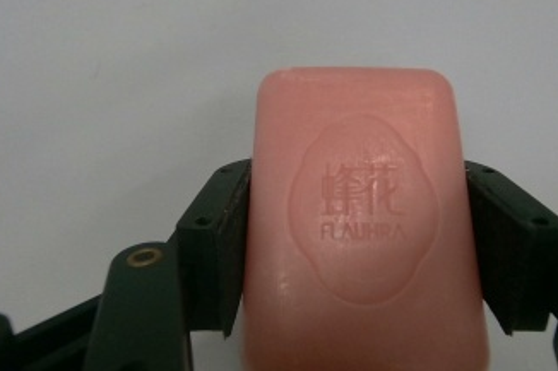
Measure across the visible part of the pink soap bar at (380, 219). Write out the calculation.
Physical size: about 4.8 cm
Edges: (250, 219), (469, 219)
Size in pixels = 469 - 250 = 219 px
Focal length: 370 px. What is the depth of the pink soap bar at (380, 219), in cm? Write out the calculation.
Distance = focal length * physical size / size in pixels = 370 * 4.8 / 219 = 8.1 cm
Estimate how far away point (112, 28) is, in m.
0.144
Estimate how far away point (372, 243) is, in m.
0.078
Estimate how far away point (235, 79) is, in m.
0.139
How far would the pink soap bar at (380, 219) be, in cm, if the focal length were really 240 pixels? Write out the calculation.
Distance = focal length * physical size / size in pixels = 240 * 4.8 / 219 = 5.3 cm
